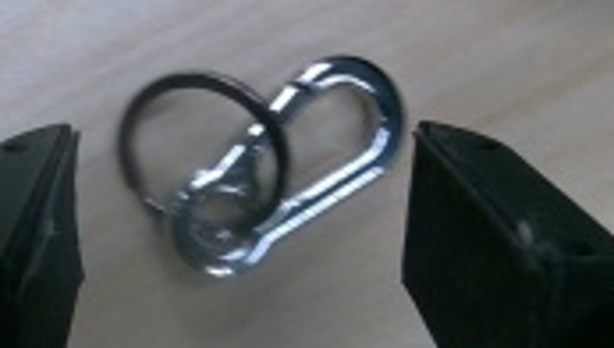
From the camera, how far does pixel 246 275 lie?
0.459ft

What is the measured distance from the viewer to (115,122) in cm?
13.2

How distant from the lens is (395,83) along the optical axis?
146 millimetres

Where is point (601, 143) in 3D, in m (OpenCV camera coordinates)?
(0.055, -0.006, 0.160)

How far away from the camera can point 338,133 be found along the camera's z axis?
0.472ft

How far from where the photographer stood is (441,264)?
0.316 feet

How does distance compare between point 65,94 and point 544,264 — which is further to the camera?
point 65,94

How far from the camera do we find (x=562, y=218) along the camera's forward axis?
3.26 inches

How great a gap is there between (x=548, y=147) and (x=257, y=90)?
58mm

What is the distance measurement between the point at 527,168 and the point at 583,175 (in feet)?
0.234

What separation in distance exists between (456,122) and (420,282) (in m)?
0.055

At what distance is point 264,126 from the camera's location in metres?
0.138

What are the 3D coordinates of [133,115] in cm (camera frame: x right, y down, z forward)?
(-3.0, -1.0, 13.1)

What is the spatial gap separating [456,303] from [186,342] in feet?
0.198

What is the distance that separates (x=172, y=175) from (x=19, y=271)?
6.5 centimetres

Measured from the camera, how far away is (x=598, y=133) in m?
0.159

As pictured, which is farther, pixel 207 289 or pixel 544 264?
pixel 207 289

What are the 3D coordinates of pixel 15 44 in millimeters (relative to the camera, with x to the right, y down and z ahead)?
(-50, -22, 126)

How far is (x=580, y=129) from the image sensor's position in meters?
0.158

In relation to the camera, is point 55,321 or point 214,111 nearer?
point 55,321

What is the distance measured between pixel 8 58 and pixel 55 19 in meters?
0.010
